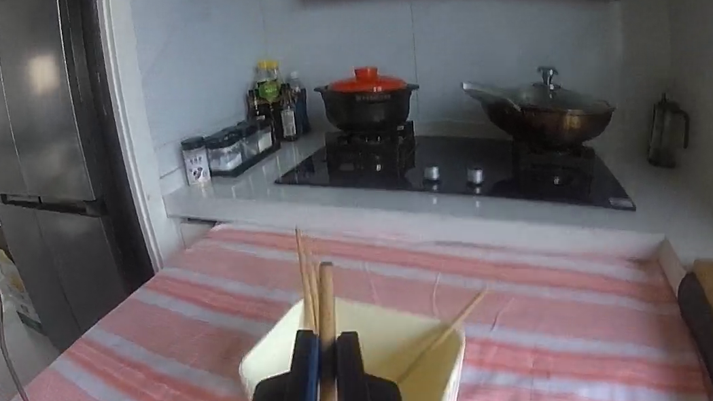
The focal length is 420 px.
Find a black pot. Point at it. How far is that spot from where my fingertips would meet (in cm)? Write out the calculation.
Where the fingertips would meet: pixel (327, 346), depth ≈ 12.9 cm
Black pot: pixel (352, 112), depth ≈ 91.8 cm
Forward = object depth − fingertip depth = 91.8 − 12.9 = 78.9 cm
Right of the fingertips ≈ 6.3 cm
Down from the fingertips ≈ -30.5 cm
Total distance = √(forward² + right² + down²) = √(78.9² + 6.3² + (-30.5)²) = 84.8 cm
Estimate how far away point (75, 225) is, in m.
1.025
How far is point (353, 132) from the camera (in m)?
0.958
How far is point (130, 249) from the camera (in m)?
0.954
